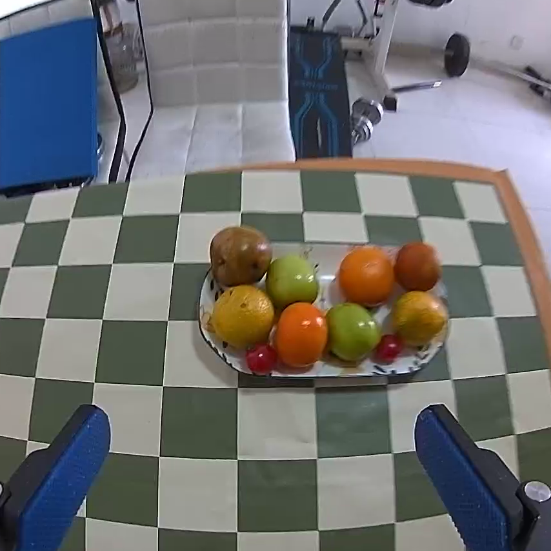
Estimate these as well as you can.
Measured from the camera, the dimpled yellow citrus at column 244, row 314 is 37 cm away.
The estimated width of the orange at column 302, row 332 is 5 cm.
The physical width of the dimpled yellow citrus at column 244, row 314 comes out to 6 cm.
